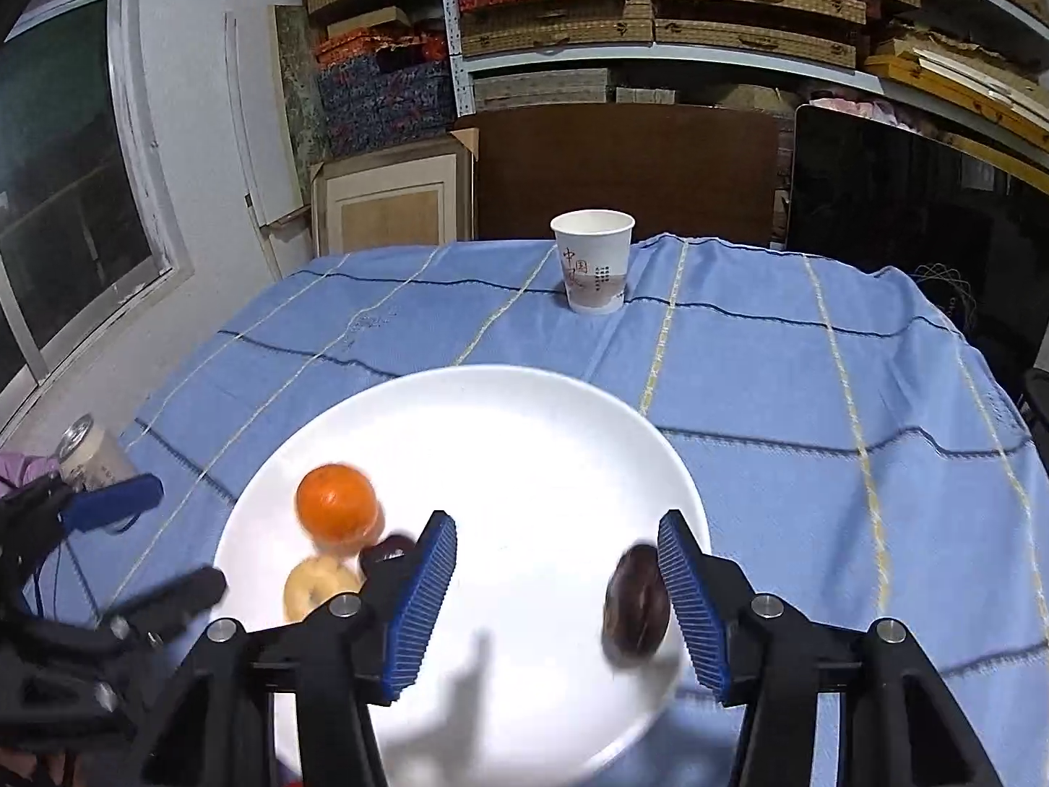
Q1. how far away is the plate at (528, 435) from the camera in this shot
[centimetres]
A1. 27.1 cm

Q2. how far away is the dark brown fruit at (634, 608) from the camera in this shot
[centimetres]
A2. 15.1 cm

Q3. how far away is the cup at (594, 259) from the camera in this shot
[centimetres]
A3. 36.2 cm

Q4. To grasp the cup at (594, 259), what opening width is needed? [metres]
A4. 0.062 m

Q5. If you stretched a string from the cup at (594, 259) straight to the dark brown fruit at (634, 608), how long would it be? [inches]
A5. 11.4 in

